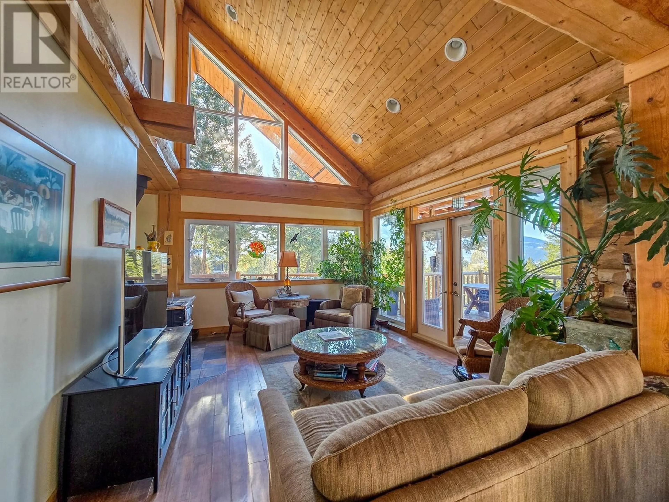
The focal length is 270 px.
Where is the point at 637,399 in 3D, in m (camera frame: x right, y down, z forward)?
(1.20, 0.59, 1.08)

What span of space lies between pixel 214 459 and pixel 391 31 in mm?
4292

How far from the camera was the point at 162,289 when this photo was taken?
2.64m

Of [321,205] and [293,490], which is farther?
[321,205]

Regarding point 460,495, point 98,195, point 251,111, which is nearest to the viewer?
point 460,495

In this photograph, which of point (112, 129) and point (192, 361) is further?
point (192, 361)

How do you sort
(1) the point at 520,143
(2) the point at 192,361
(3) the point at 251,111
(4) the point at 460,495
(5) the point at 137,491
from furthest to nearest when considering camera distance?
1. (3) the point at 251,111
2. (2) the point at 192,361
3. (1) the point at 520,143
4. (5) the point at 137,491
5. (4) the point at 460,495

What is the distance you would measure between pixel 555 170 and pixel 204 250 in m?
5.15

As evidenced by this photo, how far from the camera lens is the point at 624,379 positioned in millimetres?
1081

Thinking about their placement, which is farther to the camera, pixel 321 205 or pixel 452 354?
pixel 321 205

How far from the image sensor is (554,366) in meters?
1.09

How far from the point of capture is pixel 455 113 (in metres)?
3.39

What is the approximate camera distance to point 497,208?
3305 millimetres

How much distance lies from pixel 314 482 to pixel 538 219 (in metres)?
2.56

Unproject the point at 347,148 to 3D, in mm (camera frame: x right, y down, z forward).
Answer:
(249, -2017, 5375)

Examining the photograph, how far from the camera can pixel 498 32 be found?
8.16 feet

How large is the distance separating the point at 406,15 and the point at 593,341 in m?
3.34

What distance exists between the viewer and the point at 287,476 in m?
0.84

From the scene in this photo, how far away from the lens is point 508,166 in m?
3.14

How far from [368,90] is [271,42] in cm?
181

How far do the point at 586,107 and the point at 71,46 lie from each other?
12.4 feet

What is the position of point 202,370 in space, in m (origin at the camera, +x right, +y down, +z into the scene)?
(-1.58, 1.42, 3.26)

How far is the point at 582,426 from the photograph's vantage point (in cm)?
93
